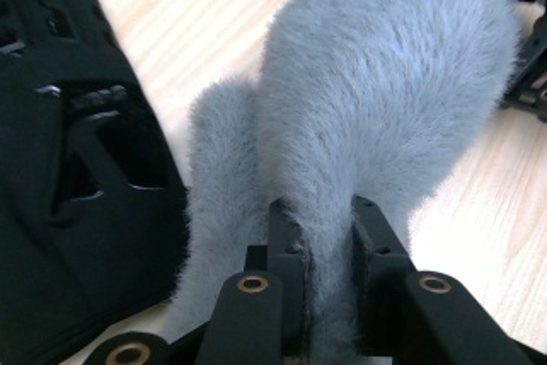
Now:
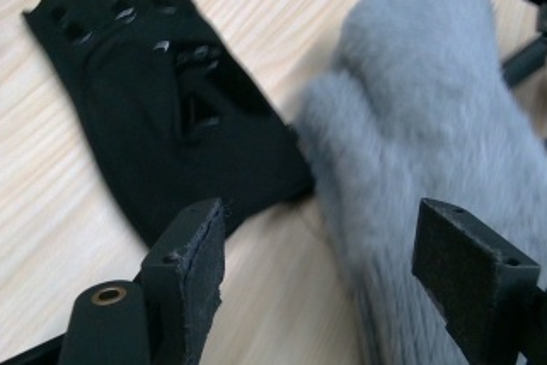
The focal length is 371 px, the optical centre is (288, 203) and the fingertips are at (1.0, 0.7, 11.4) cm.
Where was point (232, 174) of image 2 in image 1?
[104, 263]
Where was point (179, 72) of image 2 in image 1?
[68, 124]
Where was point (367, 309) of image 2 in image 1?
out of view
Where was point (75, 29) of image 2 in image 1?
out of view
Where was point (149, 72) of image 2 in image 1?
[29, 127]
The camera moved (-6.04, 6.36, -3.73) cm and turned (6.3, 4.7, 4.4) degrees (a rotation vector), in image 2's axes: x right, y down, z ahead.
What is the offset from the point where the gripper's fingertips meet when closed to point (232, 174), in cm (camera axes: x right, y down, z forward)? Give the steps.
Match in image 1: (104, 263)
Lens distortion: small
Without the rotation = (104, 263) rotated by (-6.3, -4.7, -4.4) degrees = (66, 326)
Parallax in x = 66 − 232 = -166 px
Pixels from centre = 66 − 288 = -222 px
Depth = (focal length × move right − pixels from centre × move ahead) ÷ parallax = (371 × (-6.04) − (-222) × (-3.73)) ÷ (-166) = (-2240.84 − 828.06) ÷ (-166) = -3068.9 ÷ (-166) = 18.5 cm
Right of the camera = (x − centre x) × depth ÷ focal length = (232 − 288) × 18.5 ÷ 371 = -2.8 cm
Down from the camera = (y − centre y) × depth ÷ focal length = (174 − 203) × 18.5 ÷ 371 = -1.4 cm
Offset = (right, down, depth) − fingertips = (-2.8, -1.4, 18.5) − (1.0, 0.7, 11.4) = (-3.8, -2.1, 7.1) cm
Between the fingers? no
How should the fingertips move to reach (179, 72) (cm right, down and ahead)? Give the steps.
Match in image 1: (68, 124)
Lens distortion: small
Without the rotation = (68, 124) rotated by (-6.3, -4.7, -4.4) degrees = (24, 182)
Parallax in x = 24 − 179 = -155 px
Pixels from centre = 24 − 288 = -264 px
Depth = (focal length × move right − pixels from centre × move ahead) ÷ parallax = (371 × (-6.04) − (-264) × (-3.73)) ÷ (-155) = (-2240.84 − 984.72) ÷ (-155) = -3225.56 ÷ (-155) = 20.8 cm
Right of the camera = (x − centre x) × depth ÷ focal length = (179 − 288) × 20.8 ÷ 371 = -6.1 cm
Down from the camera = (y − centre y) × depth ÷ focal length = (72 − 203) × 20.8 ÷ 371 = -7.3 cm
Offset = (right, down, depth) − fingertips = (-6.1, -7.3, 20.8) − (1.0, 0.7, 11.4) = (-7.1, -8.0, 9.4) cm
Between the fingers? no
